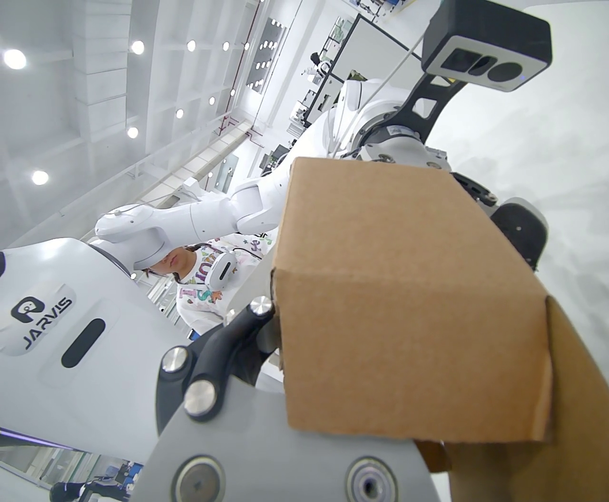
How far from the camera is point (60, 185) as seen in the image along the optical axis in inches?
137.79

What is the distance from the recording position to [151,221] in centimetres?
48.0

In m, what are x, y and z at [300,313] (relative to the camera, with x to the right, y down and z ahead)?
(0.000, 0.020, 0.058)

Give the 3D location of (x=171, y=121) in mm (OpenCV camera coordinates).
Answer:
(-2963, -2589, 5024)

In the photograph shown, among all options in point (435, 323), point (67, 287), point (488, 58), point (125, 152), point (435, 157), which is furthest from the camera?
point (125, 152)

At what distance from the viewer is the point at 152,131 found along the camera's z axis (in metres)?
4.786

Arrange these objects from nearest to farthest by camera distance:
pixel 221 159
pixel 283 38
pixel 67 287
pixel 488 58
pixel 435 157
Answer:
pixel 488 58 → pixel 435 157 → pixel 67 287 → pixel 283 38 → pixel 221 159

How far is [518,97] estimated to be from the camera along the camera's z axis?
0.955 feet

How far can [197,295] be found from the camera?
839 mm

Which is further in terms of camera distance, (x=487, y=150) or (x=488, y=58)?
(x=487, y=150)

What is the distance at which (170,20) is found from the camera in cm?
380.4

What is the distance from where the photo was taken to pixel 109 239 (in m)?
0.440

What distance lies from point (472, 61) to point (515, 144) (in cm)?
22.7

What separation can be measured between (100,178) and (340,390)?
225.53 inches

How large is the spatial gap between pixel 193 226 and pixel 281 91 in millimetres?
6296

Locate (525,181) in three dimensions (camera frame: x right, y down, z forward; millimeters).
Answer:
(255, -61, 243)

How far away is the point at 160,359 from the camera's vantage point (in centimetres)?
36.7

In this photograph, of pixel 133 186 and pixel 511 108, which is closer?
pixel 511 108

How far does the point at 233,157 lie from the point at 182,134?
1329mm

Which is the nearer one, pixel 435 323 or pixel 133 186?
pixel 435 323

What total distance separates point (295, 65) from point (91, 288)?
634.2 cm

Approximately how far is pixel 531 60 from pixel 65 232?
5571 mm

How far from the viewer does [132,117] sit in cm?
441.9
